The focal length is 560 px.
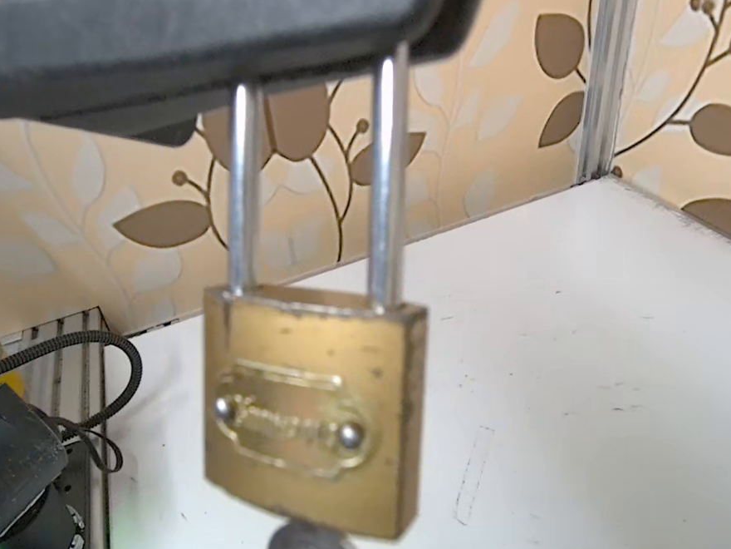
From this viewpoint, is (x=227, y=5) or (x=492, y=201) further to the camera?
(x=492, y=201)

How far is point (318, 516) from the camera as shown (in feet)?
0.222

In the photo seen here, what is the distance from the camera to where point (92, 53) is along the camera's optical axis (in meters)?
0.065

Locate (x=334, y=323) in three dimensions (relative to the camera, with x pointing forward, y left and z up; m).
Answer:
(0.065, 0.004, -0.005)

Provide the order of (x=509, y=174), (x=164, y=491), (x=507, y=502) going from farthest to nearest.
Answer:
(x=509, y=174) > (x=164, y=491) > (x=507, y=502)

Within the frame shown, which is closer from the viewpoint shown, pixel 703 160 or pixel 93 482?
pixel 93 482

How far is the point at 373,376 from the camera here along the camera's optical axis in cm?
6.4

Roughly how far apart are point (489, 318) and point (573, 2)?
41.9 cm

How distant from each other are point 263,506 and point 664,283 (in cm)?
64.7

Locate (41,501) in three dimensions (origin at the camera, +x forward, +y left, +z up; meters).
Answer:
(0.378, 0.231, -0.151)

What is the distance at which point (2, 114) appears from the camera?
79mm

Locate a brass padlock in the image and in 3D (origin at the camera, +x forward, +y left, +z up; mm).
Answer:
(313,412), at (67, 6, -16)

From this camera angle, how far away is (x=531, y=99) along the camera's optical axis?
2.596 ft

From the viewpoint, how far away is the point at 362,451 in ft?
0.214

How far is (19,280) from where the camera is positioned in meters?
0.622

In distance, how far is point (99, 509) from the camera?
1.479 feet

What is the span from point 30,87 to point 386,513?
6.7cm
